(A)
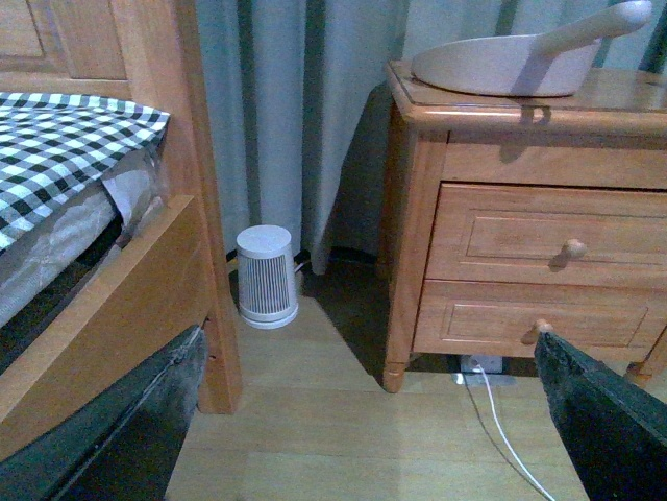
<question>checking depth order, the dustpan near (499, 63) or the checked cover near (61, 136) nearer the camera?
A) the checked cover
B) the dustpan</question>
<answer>A</answer>
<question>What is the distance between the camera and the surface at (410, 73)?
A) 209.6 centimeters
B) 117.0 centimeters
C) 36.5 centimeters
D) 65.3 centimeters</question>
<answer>D</answer>
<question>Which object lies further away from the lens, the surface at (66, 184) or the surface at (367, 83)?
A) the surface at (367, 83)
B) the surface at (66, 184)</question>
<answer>A</answer>
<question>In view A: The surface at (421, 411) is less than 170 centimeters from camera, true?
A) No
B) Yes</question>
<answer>B</answer>
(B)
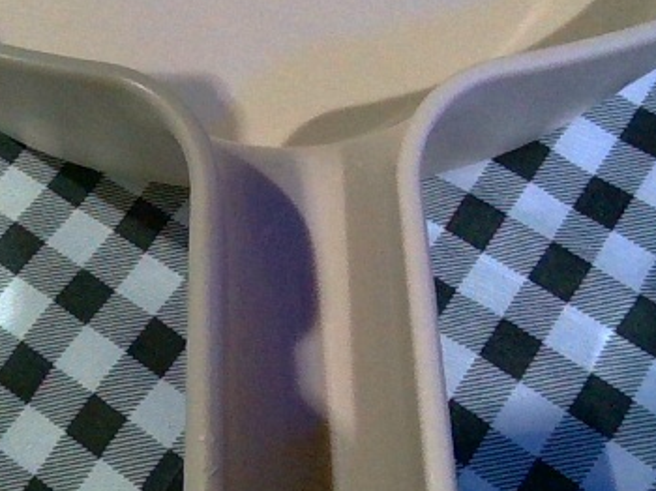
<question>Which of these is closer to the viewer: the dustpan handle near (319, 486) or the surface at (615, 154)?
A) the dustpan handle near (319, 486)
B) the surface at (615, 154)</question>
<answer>A</answer>
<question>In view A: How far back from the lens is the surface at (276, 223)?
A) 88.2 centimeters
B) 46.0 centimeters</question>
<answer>A</answer>
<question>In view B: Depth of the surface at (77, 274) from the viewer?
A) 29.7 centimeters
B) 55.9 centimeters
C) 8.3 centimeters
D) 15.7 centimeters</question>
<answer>D</answer>
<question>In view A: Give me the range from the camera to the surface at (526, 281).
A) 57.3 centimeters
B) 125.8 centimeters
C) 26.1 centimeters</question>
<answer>A</answer>
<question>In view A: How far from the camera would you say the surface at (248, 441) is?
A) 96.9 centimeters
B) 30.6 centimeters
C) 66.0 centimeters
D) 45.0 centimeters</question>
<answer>C</answer>
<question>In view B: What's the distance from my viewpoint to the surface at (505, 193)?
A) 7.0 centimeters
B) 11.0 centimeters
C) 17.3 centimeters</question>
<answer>C</answer>
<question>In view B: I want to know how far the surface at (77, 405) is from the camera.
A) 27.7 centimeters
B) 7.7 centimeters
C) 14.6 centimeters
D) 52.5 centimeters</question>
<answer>C</answer>
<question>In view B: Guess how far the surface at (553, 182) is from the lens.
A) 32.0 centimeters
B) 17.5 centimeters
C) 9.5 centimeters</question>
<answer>B</answer>
